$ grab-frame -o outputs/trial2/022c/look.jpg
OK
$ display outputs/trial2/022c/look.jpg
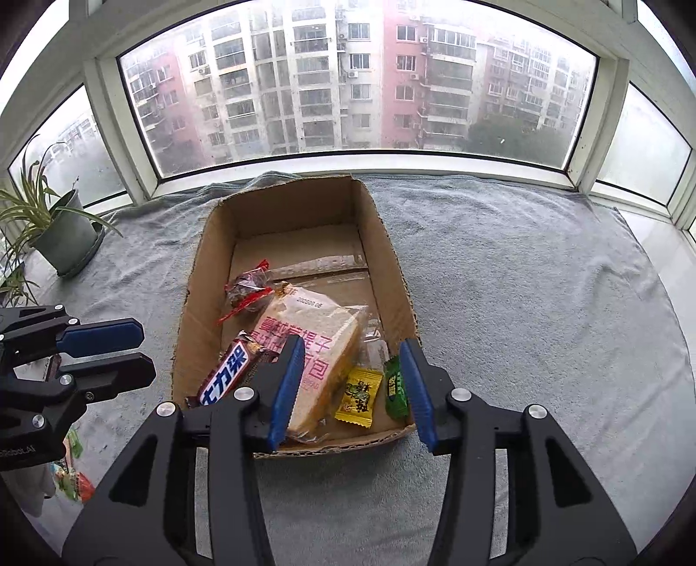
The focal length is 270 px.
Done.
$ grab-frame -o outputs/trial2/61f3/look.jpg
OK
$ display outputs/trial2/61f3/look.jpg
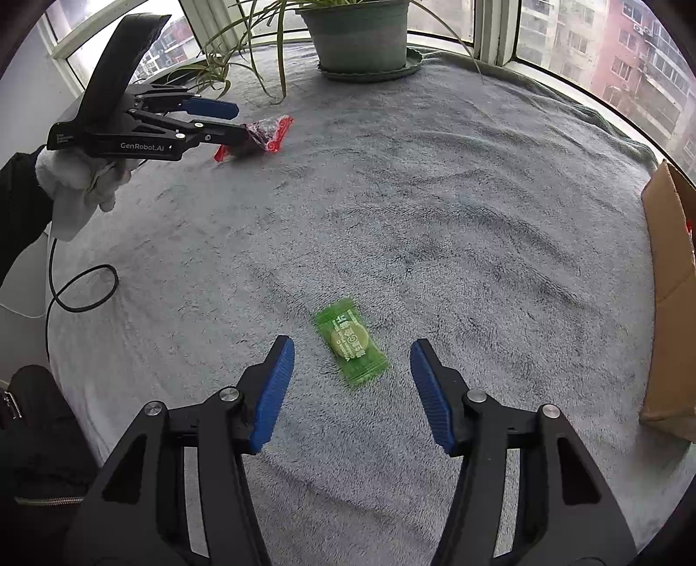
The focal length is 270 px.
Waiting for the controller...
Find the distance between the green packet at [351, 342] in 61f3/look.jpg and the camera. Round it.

approx. 14 cm

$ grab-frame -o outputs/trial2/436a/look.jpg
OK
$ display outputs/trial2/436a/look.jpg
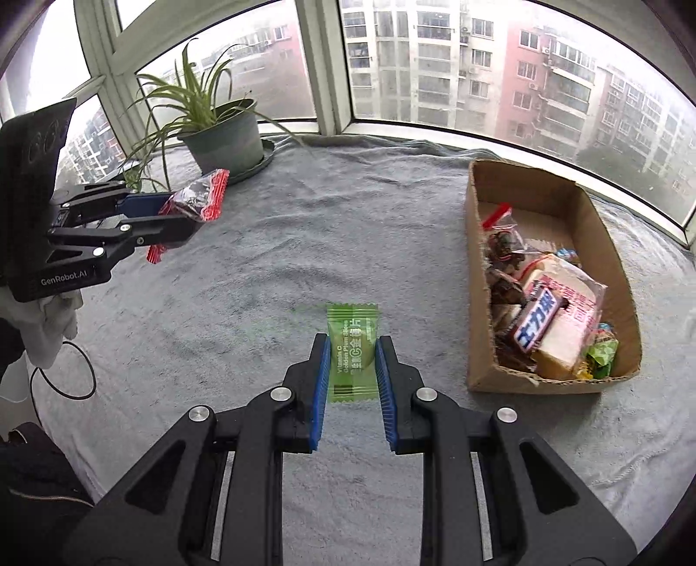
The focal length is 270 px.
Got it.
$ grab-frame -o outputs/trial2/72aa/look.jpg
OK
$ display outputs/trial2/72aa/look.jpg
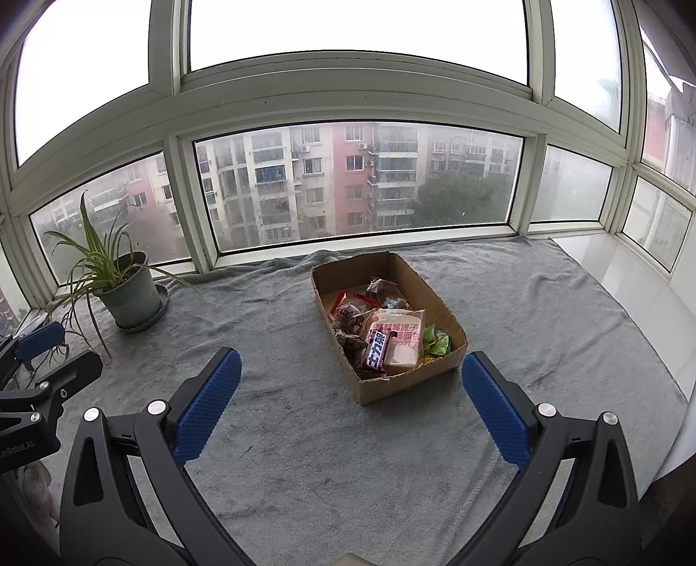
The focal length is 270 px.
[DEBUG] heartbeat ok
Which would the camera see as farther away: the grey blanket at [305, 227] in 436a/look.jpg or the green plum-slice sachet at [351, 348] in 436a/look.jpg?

the grey blanket

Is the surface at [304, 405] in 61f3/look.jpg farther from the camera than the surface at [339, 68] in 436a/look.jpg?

no

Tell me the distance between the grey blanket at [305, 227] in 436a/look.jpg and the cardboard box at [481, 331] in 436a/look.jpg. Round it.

approx. 23 cm

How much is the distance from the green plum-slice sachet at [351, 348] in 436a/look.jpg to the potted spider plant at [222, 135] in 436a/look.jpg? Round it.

approx. 38 cm

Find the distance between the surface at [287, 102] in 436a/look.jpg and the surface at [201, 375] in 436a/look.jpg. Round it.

approx. 52 cm

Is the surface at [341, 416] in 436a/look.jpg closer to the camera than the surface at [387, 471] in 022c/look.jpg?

no

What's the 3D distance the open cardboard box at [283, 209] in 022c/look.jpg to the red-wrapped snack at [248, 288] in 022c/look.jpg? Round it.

approx. 12 cm

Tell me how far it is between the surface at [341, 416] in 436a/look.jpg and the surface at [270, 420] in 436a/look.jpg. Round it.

approx. 14 cm

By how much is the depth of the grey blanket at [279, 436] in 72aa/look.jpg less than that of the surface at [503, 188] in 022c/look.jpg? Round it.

9 cm

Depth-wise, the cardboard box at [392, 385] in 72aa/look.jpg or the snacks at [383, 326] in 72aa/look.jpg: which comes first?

the cardboard box

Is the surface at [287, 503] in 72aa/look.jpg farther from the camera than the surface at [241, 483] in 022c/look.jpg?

yes

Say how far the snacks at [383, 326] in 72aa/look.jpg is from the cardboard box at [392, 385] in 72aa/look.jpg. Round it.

approx. 10 cm

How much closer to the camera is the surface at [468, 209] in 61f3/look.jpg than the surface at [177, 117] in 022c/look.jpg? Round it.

15 cm

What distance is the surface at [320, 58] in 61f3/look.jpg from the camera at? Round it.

approx. 27 cm

